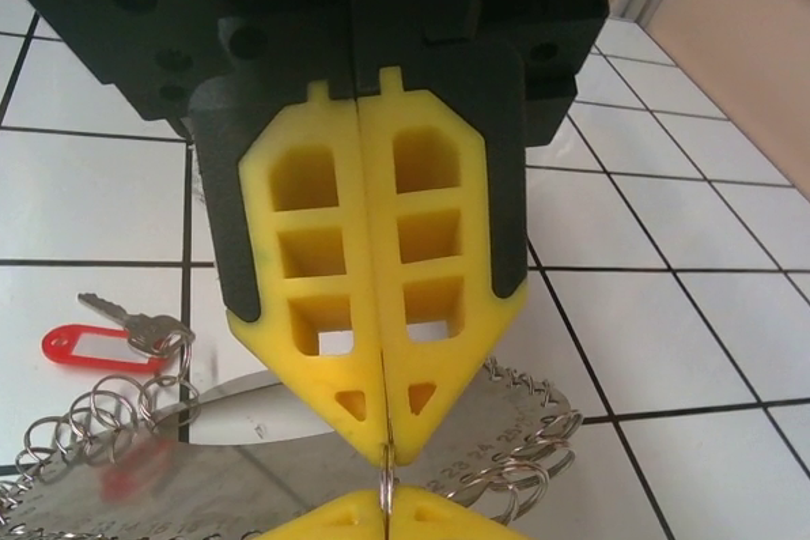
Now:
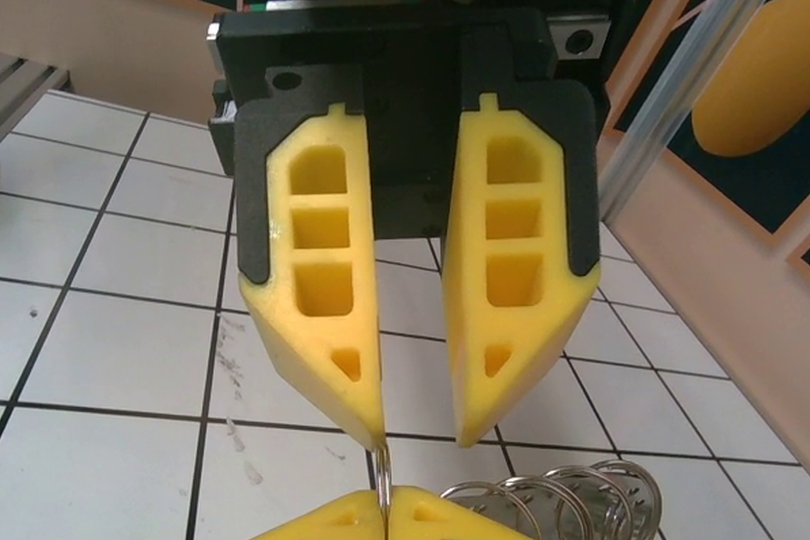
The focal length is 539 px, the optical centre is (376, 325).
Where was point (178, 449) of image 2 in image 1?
[160, 299]
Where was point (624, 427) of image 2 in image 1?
[677, 244]
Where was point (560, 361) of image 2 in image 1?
[599, 176]
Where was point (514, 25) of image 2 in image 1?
moved
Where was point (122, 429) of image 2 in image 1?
[89, 281]
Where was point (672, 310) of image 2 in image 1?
[722, 116]
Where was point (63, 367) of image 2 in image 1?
[6, 218]
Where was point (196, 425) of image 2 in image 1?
[177, 270]
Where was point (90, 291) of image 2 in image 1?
[28, 130]
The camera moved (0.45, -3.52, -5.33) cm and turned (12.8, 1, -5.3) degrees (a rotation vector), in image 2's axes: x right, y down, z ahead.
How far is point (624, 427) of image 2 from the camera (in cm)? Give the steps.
Same point in image 1: (677, 244)
Lens distortion: small
Corrected for the turn = (677, 244) rotated by (-12.8, -1, 5.3) degrees = (665, 392)
Parallax in x = 665 - 624 = 41 px
Pixels from centre = 665 - 376 = 289 px
Depth = (focal length × move right - pixels from centre × move ahead) / parallax = (539 × 0.45 - 289 × (-5.33)) / 41 = (242.55 - (-1540.37)) / 41 = 1782.92 / 41 = 43.5 cm
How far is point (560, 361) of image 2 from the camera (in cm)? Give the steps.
Same point in image 1: (599, 176)
Lens distortion: small
Corrected for the turn = (599, 176) rotated by (-12.8, -1, 5.3) degrees = (588, 320)
Parallax in y = 320 - 361 = -41 px
Pixels from centre = 320 - 325 = -5 px
Depth = (focal length × move down - pixels from centre × move ahead) / parallax = (539 × (-3.52) - (-5) × (-5.33)) / (-41) = (-1897.28 - 26.65) / (-41) = -1923.93 / (-41) = 46.9 cm
